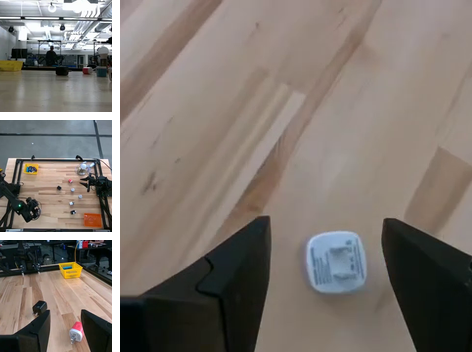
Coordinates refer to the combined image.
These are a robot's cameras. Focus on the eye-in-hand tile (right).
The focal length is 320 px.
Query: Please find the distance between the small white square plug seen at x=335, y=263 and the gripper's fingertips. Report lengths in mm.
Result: Distance is 51 mm.
